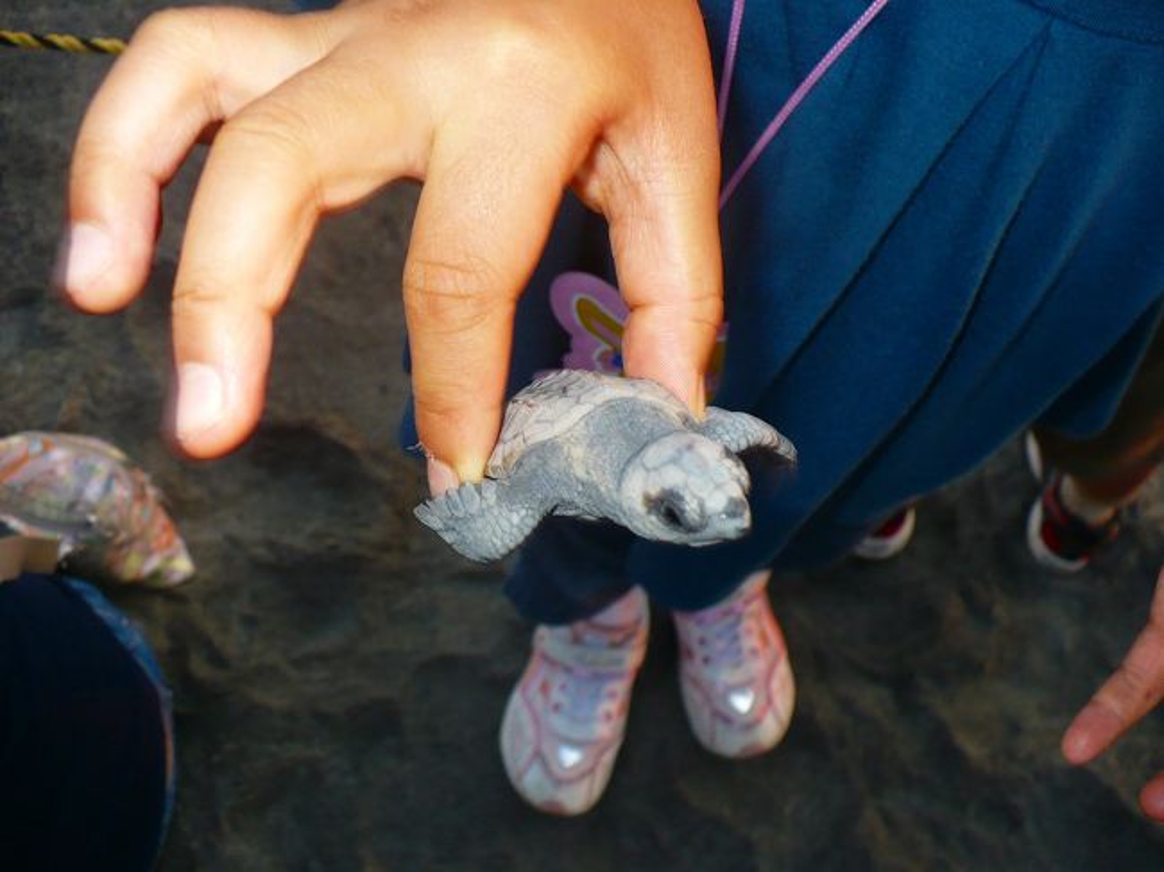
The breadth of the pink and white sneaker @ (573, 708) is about 0.069 m.
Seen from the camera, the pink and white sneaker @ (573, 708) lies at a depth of 0.930 m.
